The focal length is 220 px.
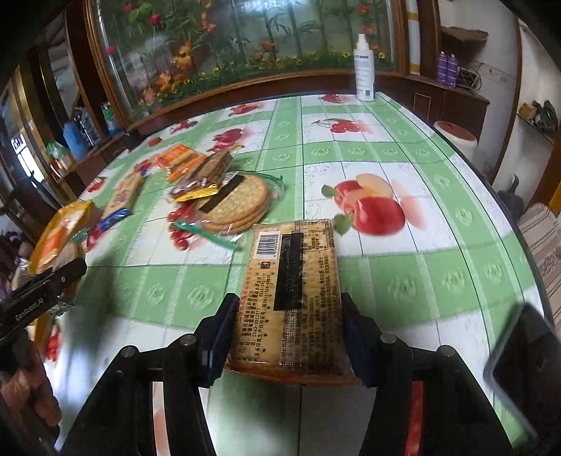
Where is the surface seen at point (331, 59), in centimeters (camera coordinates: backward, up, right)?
(-84.5, 99.2, 25.0)

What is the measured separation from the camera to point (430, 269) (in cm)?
13.9

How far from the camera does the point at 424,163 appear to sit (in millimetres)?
222

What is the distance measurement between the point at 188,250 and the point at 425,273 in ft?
0.67

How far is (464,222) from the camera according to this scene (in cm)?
15.8

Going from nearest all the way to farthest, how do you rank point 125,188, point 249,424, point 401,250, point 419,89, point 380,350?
point 380,350 → point 249,424 → point 401,250 → point 125,188 → point 419,89

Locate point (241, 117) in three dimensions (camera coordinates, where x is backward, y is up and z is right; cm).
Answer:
(-41.3, 27.2, -9.9)

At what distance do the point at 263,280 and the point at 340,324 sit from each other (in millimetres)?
48

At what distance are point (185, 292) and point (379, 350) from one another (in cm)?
15.0

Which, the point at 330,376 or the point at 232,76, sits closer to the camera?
the point at 330,376

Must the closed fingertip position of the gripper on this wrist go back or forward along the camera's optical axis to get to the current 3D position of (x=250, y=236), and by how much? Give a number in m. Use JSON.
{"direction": "forward", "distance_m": 0.058}

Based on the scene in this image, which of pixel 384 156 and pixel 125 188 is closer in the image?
pixel 384 156

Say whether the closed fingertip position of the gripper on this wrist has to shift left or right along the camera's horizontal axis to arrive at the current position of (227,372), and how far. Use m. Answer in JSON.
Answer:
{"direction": "left", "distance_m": 0.039}

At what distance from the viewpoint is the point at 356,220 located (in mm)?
180

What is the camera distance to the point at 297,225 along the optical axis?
0.15 m

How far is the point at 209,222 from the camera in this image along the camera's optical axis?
187 mm

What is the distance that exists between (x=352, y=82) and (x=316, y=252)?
1.20 m

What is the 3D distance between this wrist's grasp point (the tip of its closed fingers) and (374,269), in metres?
0.07

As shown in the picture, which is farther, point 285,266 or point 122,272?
point 122,272

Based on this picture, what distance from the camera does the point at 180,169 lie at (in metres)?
0.28

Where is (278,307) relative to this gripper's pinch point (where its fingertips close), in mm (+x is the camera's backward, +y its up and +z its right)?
(25, 4, -5)

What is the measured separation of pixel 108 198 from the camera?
31.9 centimetres

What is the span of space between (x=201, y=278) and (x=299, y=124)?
11.77 inches

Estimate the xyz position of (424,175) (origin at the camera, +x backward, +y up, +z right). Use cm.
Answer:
(-20.8, 7.7, 16.3)

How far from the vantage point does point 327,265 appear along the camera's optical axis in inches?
4.82

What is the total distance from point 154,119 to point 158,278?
53.08 inches

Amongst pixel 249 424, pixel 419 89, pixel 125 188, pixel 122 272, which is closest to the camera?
pixel 249 424
